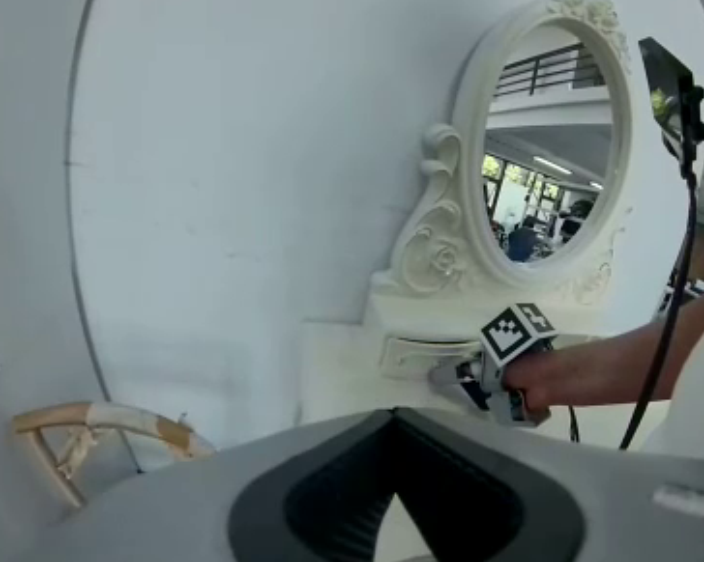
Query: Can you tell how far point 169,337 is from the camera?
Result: About 628 millimetres.
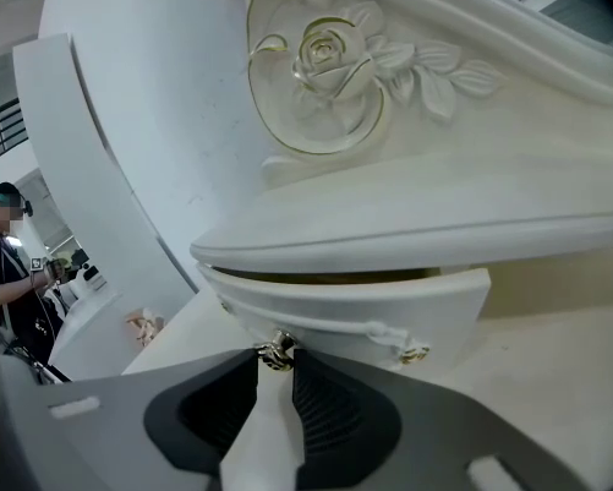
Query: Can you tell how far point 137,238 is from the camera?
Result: About 543 millimetres.
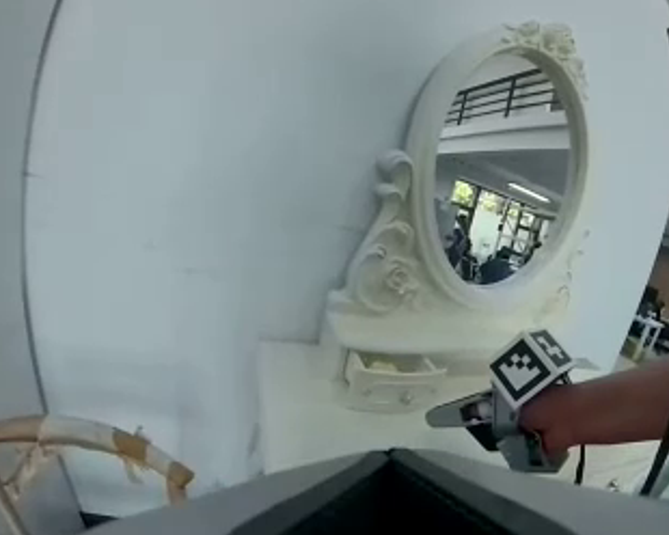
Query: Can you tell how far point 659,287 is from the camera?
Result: About 4384 millimetres.
